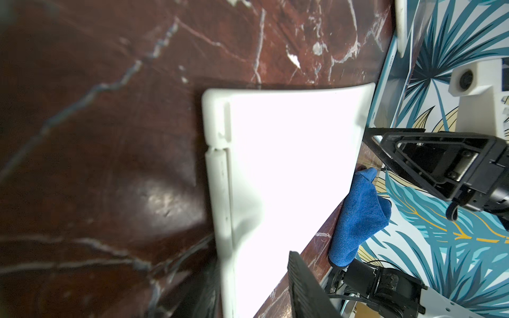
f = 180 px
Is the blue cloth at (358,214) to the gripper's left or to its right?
right
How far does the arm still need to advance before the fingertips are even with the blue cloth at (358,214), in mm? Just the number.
162
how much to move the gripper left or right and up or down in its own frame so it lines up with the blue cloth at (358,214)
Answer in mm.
171 to the right, then 123 down
